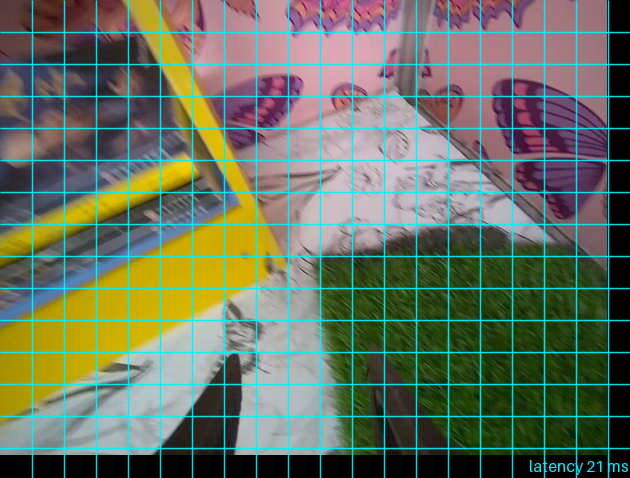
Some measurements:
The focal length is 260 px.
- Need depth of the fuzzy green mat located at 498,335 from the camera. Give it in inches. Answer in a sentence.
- That's 8.7 inches.
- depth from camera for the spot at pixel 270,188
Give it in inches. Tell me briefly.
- Maybe 15.5 inches.
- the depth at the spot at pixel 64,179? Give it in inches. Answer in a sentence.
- The spot at pixel 64,179 sits about 6.0 inches away.
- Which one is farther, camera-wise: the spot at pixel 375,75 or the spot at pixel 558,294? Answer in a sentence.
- The spot at pixel 375,75 is deeper.
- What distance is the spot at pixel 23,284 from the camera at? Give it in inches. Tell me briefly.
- Looks like 6.7 inches.
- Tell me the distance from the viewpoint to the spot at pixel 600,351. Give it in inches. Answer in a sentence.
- That's 8.1 inches.
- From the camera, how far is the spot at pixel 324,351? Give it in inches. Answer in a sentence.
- The depth is 10.4 inches.
